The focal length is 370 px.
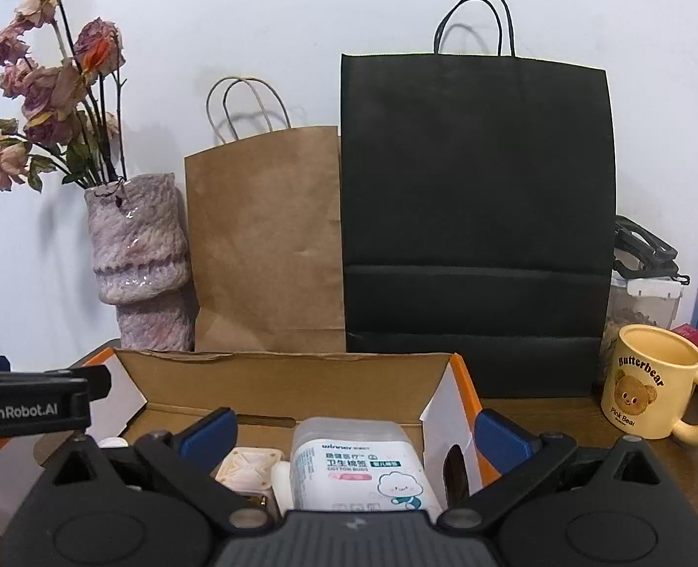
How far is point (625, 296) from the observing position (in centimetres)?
28.3

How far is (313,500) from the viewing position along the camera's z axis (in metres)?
0.131

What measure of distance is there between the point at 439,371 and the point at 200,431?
0.215 metres

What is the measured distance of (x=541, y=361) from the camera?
1.015ft

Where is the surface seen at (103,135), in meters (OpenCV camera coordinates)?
(-0.270, -0.173, 0.313)

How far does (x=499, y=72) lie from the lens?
0.875 feet

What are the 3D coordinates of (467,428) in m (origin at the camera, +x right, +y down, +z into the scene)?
(0.070, 0.084, 0.194)

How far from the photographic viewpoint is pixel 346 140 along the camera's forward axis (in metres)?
0.308

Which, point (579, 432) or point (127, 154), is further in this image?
point (127, 154)

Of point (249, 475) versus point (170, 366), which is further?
point (170, 366)

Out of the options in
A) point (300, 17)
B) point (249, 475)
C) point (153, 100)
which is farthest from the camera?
point (153, 100)

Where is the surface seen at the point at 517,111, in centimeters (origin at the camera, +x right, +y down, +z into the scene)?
(14.4, -15.5, 27.0)

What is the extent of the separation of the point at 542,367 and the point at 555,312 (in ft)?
0.181

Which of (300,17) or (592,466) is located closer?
(592,466)

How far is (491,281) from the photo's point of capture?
1.009ft

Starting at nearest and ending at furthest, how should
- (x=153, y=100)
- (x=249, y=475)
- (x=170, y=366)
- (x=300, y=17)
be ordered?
1. (x=249, y=475)
2. (x=170, y=366)
3. (x=300, y=17)
4. (x=153, y=100)

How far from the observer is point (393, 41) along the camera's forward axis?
0.364 m

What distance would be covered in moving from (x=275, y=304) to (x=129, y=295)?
0.181 m

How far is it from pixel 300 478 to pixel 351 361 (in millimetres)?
140

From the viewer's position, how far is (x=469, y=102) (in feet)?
0.917

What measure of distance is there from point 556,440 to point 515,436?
1.6cm

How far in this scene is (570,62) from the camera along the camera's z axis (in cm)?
32.5

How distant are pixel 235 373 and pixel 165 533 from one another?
0.269 m
